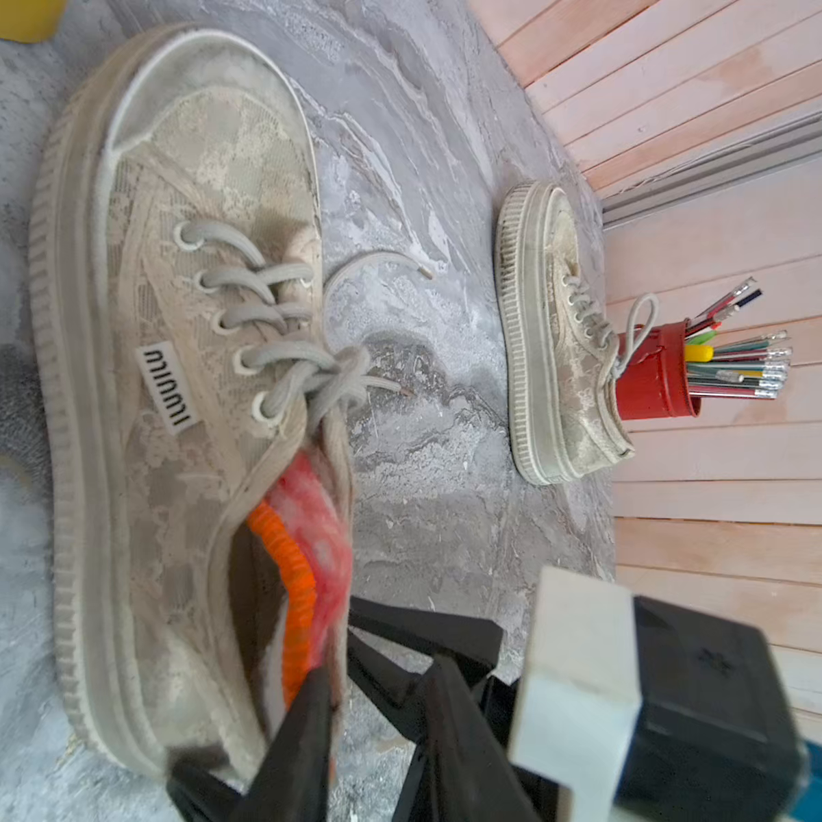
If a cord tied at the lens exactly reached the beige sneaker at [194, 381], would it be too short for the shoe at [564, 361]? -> Yes.
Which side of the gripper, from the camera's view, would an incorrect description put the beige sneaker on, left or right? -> Right.
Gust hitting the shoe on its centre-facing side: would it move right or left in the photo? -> Right.
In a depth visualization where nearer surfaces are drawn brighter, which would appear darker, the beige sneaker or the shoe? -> The shoe.
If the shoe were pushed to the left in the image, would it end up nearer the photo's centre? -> Yes.
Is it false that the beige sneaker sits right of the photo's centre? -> Yes.
